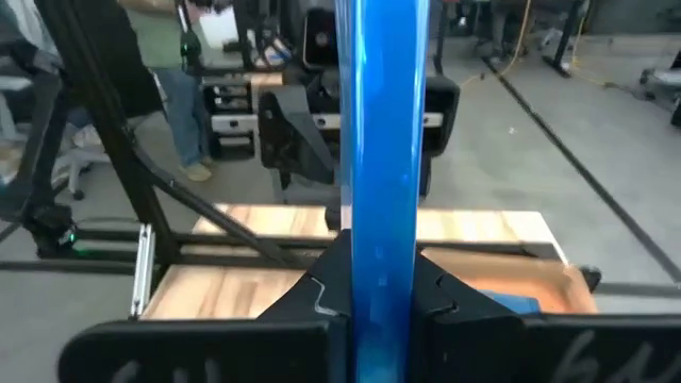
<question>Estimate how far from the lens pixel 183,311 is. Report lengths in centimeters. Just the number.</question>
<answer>59.6</answer>
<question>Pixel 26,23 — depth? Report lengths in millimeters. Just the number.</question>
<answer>2271</answer>
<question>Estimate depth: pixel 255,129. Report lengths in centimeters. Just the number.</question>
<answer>23.7</answer>
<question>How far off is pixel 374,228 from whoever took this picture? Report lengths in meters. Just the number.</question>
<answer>0.063</answer>
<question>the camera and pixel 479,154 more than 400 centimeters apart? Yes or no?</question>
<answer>no</answer>
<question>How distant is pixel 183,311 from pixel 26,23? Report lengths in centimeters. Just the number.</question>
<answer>277.9</answer>
